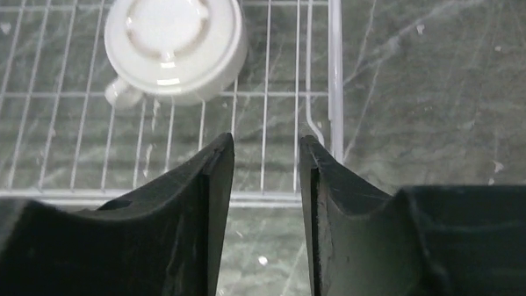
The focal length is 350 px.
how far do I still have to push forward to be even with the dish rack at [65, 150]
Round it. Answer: 9 cm
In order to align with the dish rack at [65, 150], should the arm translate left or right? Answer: left
